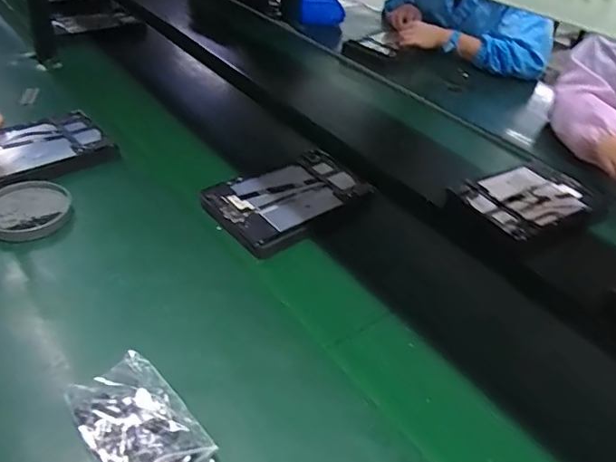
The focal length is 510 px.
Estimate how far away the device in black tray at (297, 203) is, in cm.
80.7
